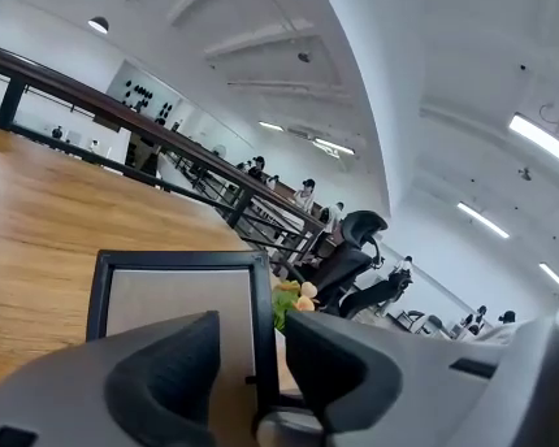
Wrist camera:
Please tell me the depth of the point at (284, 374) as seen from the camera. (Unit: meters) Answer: Around 0.31 meters.
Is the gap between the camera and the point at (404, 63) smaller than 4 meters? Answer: Yep.
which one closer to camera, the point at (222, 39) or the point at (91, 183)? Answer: The closer one is the point at (91, 183).
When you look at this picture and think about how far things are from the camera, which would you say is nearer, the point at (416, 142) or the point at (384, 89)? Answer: Looks like the point at (384, 89).
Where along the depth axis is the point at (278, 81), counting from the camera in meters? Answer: It's about 4.01 meters away.
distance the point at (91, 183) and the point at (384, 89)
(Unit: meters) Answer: My estimate is 2.29 meters.
